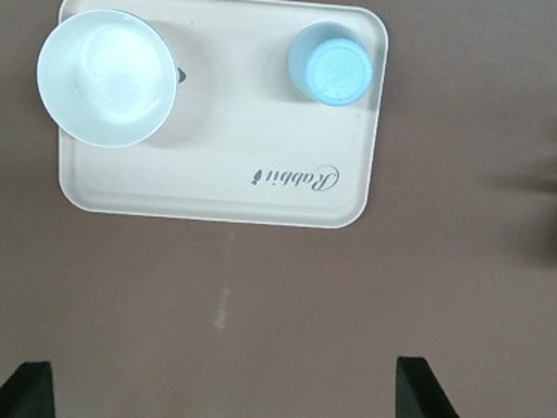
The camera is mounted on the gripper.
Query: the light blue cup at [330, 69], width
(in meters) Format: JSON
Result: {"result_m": 0.058}
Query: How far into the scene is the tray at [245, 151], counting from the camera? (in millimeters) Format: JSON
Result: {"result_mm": 574}
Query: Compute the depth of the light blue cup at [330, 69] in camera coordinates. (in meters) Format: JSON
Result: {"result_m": 0.463}
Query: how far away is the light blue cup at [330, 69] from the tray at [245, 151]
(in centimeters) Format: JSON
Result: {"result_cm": 14.8}
